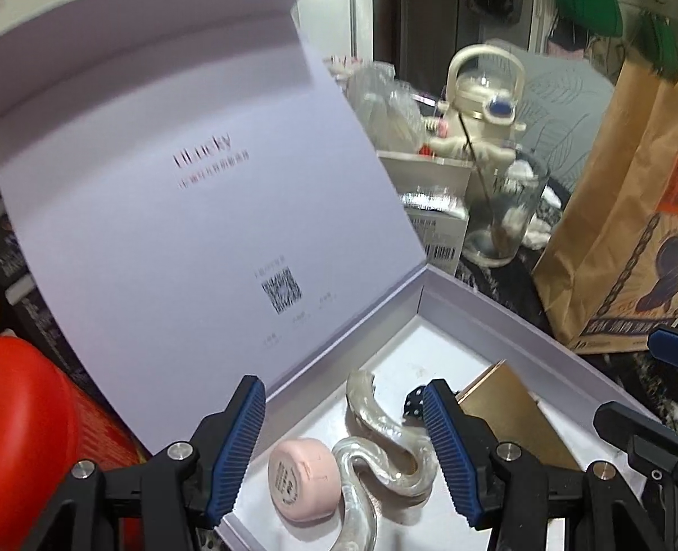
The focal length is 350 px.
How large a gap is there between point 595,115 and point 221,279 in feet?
2.11

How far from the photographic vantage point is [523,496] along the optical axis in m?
0.06

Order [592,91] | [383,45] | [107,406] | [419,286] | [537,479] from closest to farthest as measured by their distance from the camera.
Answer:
[537,479], [107,406], [419,286], [592,91], [383,45]

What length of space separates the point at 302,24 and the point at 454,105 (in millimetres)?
540

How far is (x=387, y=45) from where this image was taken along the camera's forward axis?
3.06 meters

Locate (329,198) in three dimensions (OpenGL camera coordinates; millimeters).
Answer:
(-6, 47, -209)

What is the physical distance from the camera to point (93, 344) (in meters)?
0.13

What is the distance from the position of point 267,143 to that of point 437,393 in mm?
161

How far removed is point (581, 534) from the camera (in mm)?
43

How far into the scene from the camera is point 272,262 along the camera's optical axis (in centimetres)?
18.6

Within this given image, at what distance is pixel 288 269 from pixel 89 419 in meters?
0.13

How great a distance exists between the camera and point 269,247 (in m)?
0.19

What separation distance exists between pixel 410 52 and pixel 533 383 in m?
3.66

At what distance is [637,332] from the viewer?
0.732ft

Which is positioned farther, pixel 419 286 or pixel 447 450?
pixel 419 286

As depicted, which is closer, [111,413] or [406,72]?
[111,413]

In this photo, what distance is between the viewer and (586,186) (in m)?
0.21

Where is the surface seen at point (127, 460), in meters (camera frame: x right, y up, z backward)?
(-0.104, -0.088, -0.127)

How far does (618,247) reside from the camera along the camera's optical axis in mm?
179

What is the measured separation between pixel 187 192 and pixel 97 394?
0.12m

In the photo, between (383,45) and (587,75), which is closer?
(587,75)

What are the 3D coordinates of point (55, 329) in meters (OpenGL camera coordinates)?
(-0.172, -0.030, -0.156)

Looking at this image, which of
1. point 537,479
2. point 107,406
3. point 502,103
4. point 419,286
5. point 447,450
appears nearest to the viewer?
point 537,479
